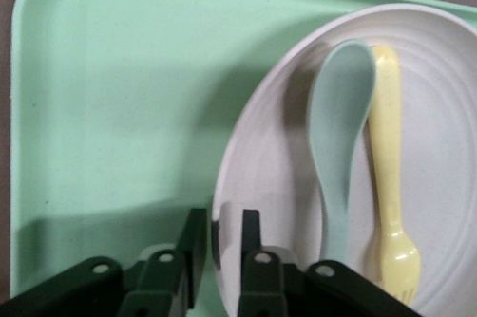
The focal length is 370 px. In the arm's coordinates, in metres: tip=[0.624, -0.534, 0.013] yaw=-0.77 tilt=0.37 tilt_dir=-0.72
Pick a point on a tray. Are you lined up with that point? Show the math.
Tray: pixel (143, 49)
Where the gripper would land: (224, 245)
Error right in the picture ≈ -0.030 m
Error up in the picture ≈ 0.087 m
Picture right, in the arm's axes = (cos(yaw), sin(yaw)) = (cos(-0.77), sin(-0.77)) = (0.718, -0.696)
Picture up, in the arm's axes = (-sin(yaw), cos(yaw)) = (0.696, 0.718)
Move = error right × picture right + error up × picture up = -0.030 × (0.718, -0.696) + 0.087 × (0.696, 0.718) = (0.039, 0.083) m
Target = tip + move = (0.624, -0.534) + (0.039, 0.083) = (0.663, -0.451) m
Distance to move = √(0.039² + 0.083²) = 0.092 m
Lined up (within 0.02 m)? 0.092 ≥ 0.02, so no
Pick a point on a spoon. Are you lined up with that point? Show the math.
Spoon: pixel (344, 83)
Where the gripper would land: (224, 245)
Error right in the picture ≈ 0.050 m
Error up in the picture ≈ 0.071 m
Picture right, in the arm's axes = (cos(yaw), sin(yaw)) = (cos(-0.77), sin(-0.77)) = (0.718, -0.696)
Picture up, in the arm's axes = (-sin(yaw), cos(yaw)) = (0.696, 0.718)
Move = error right × picture right + error up × picture up = 0.050 × (0.718, -0.696) + 0.071 × (0.696, 0.718) = (0.085, 0.016) m
Target = tip + move = (0.624, -0.534) + (0.085, 0.016) = (0.709, -0.518) m
Distance to move = √(0.085² + 0.016²) = 0.086 m
Lined up (within 0.02 m)? 0.086 ≥ 0.02, so no
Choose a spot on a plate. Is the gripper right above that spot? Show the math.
Plate: pixel (467, 157)
Where the gripper would land: (224, 245)
Error right in the picture ≈ 0.144 m
Error up in the picture ≈ 0.027 m
Picture right, in the arm's axes = (cos(yaw), sin(yaw)) = (cos(-0.77), sin(-0.77)) = (0.718, -0.696)
Picture up, in the arm's axes = (-sin(yaw), cos(yaw)) = (0.696, 0.718)
Move = error right × picture right + error up × picture up = 0.144 × (0.718, -0.696) + 0.027 × (0.696, 0.718) = (0.122, -0.081) m
Target = tip + move = (0.624, -0.534) + (0.122, -0.081) = (0.746, -0.615) m
Distance to move = √(0.122² + (-0.081)²) = 0.146 m
Lined up (within 0.02 m)? 0.146 ≥ 0.02, so no
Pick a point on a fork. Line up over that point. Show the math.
Fork: pixel (399, 254)
Where the gripper would land: (224, 245)
Error right in the picture ≈ 0.094 m
Error up in the picture ≈ -0.020 m
Picture right, in the arm's axes = (cos(yaw), sin(yaw)) = (cos(-0.77), sin(-0.77)) = (0.718, -0.696)
Picture up, in the arm's axes = (-sin(yaw), cos(yaw)) = (0.696, 0.718)
Move = error right × picture right + error up × picture up = 0.094 × (0.718, -0.696) + (-0.020) × (0.696, 0.718) = (0.054, -0.080) m
Target = tip + move = (0.624, -0.534) + (0.054, -0.080) = (0.678, -0.614) m
Distance to move = √(0.054² + (-0.080)²) = 0.097 m
Lined up already (within 0.02 m)? 0.097 ≥ 0.02, so no
